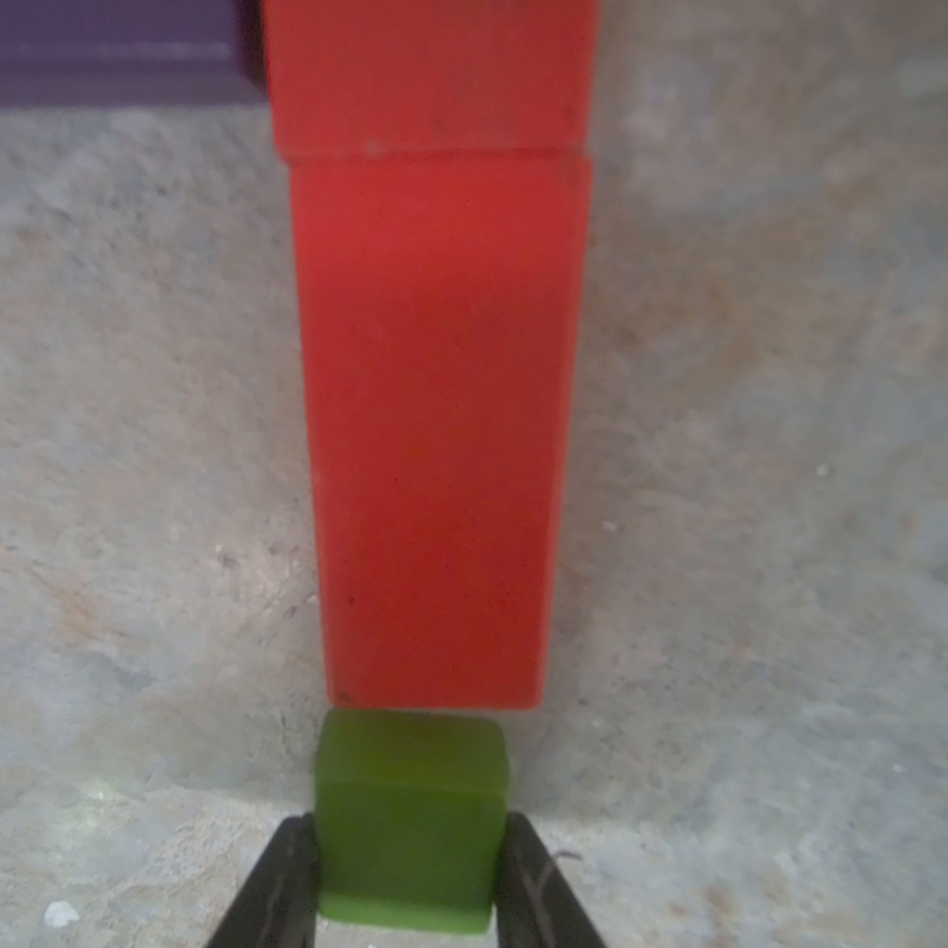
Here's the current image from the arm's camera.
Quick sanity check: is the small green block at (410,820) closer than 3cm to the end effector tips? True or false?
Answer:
True.
